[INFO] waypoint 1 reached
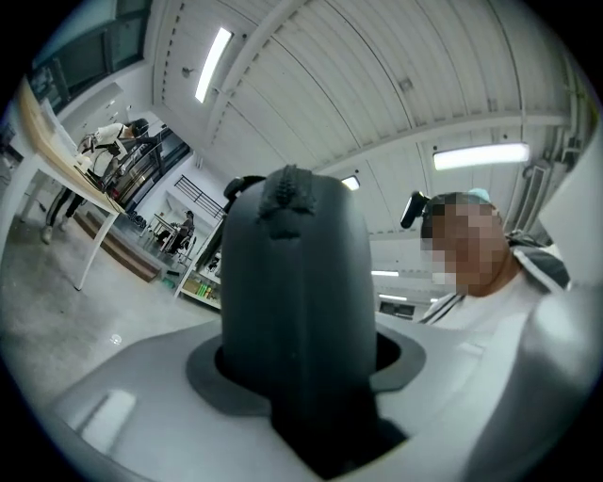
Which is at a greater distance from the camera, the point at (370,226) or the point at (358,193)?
the point at (370,226)
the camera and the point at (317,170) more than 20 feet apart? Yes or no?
no
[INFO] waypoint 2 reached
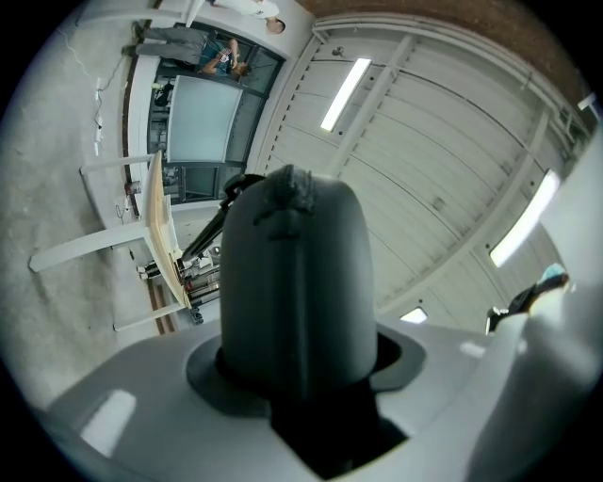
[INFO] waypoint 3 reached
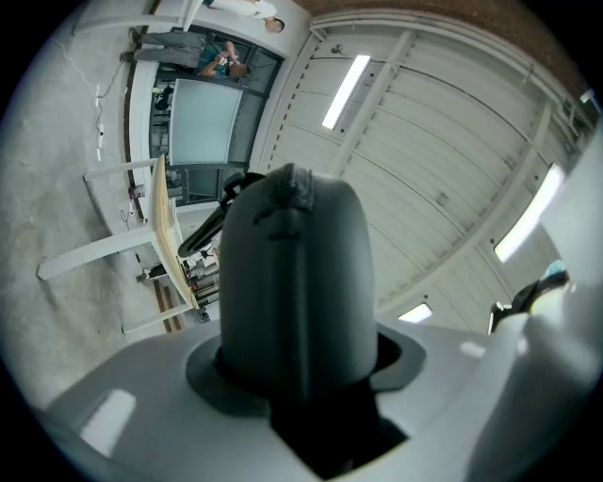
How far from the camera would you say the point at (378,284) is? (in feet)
5.9 feet
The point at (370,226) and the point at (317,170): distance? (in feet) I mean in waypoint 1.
5.4 feet
